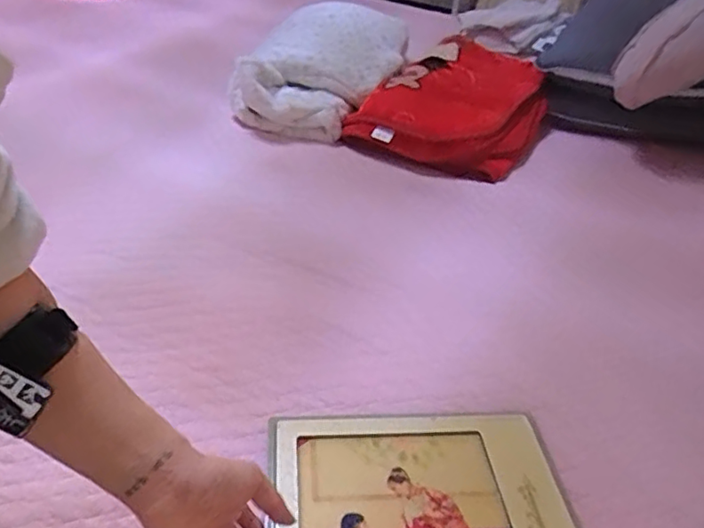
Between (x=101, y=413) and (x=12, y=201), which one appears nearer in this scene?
(x=12, y=201)

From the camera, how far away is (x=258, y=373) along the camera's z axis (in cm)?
70.7

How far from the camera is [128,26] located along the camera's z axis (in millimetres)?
1784

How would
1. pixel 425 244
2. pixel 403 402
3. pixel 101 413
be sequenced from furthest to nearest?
pixel 425 244 → pixel 403 402 → pixel 101 413

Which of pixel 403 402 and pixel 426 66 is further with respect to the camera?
pixel 426 66

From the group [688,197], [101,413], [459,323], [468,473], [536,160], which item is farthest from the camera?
[536,160]

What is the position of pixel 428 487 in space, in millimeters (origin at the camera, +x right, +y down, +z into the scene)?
(76, 221, 570)

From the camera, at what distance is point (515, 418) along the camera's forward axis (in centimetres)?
64.8

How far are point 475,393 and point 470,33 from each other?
1045 millimetres

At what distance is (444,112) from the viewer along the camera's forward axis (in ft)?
3.734

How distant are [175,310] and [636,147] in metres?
0.999

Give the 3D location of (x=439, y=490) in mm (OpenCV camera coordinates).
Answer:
(87, 224, 570)

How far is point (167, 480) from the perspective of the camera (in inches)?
16.10

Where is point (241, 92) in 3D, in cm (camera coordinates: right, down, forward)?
(-22.1, -34.4, 115.4)

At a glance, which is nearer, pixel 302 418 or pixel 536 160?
pixel 302 418

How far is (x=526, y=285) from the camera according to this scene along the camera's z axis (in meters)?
0.880

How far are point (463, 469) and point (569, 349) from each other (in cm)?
24.9

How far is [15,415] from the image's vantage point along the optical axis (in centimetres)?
33.6

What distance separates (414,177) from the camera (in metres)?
1.076

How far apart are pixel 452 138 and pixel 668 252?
0.471m

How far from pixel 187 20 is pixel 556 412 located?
5.465 ft

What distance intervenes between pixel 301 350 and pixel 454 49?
892mm

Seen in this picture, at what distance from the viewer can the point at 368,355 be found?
0.723 m
